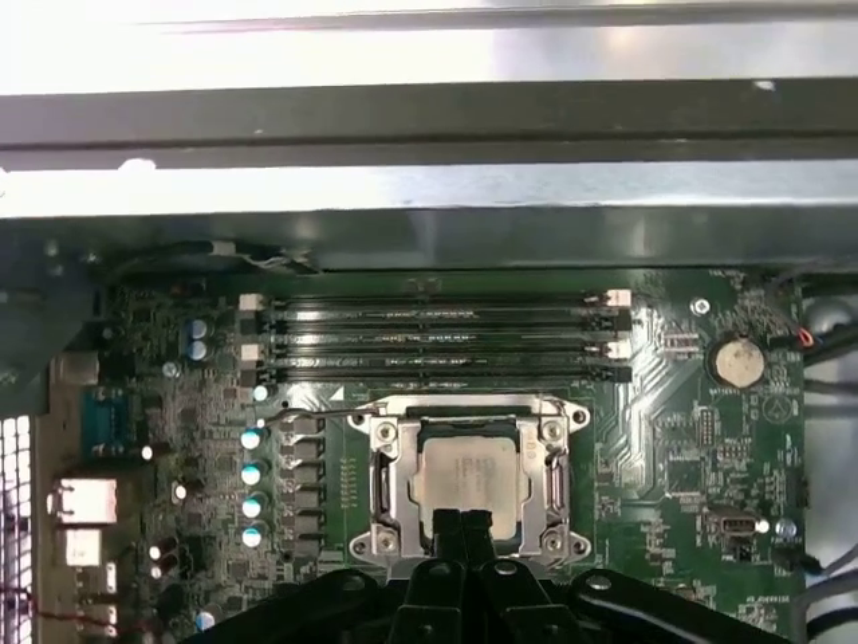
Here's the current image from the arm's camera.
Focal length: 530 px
To grasp the round coin battery, the gripper must open about 23 millimetres.
The cpu cover sits 222 millimetres from the camera.
From the lens, the round coin battery is about 219 millimetres away.
